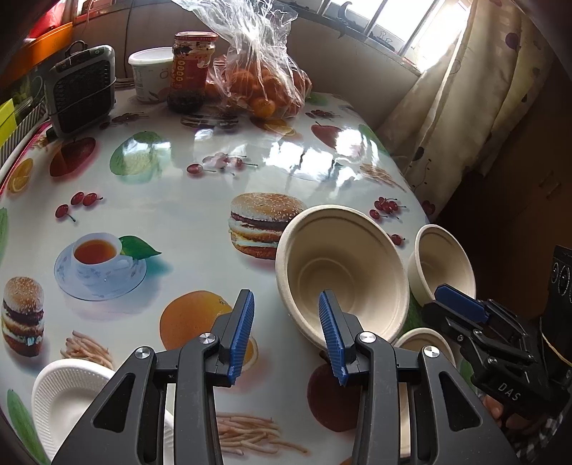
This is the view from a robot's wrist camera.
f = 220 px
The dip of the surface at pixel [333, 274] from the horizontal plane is 9 deg.
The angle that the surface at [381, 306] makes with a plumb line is 23 deg.
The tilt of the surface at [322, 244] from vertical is 31 deg.
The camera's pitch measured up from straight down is 37 deg.
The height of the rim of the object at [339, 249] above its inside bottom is 0.047 m.
